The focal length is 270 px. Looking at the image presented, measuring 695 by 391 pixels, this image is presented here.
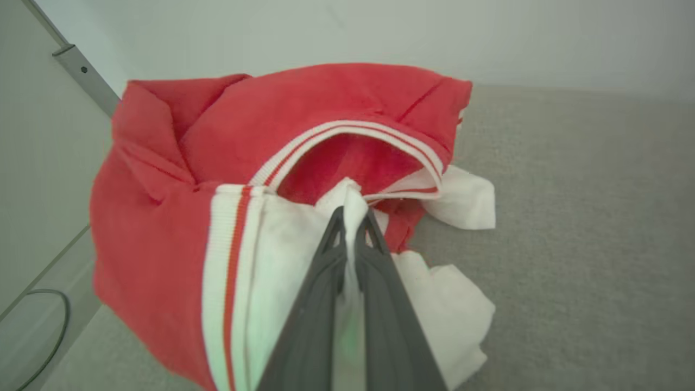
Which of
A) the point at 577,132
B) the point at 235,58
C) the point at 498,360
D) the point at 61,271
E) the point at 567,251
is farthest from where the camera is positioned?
the point at 61,271

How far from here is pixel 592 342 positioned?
0.105m

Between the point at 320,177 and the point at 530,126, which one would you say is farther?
the point at 530,126

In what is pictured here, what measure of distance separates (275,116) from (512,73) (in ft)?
1.259

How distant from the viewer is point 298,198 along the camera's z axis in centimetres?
12.8

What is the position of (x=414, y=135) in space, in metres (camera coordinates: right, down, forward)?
(0.032, -0.034, 0.126)

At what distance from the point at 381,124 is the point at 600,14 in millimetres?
369

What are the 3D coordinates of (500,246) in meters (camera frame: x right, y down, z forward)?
(0.081, 0.020, 0.137)

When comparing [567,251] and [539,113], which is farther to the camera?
[539,113]

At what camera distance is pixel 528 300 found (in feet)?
0.391

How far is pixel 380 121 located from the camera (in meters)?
0.126

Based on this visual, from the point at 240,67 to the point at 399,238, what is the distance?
1.776 ft

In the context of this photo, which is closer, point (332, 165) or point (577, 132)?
point (332, 165)

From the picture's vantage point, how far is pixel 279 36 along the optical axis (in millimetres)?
446

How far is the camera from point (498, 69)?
0.365 meters

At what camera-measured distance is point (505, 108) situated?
21.8 centimetres

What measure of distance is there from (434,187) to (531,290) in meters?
0.066

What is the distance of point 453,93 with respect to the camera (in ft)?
0.440

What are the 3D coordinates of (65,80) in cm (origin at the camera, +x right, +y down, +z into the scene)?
(-58.6, -26.7, 51.5)

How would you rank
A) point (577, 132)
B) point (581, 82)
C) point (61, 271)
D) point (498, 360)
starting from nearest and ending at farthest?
1. point (498, 360)
2. point (577, 132)
3. point (581, 82)
4. point (61, 271)

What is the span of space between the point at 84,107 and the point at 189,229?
73.3 centimetres

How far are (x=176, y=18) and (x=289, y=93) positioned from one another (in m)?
0.550

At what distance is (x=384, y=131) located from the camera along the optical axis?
120mm
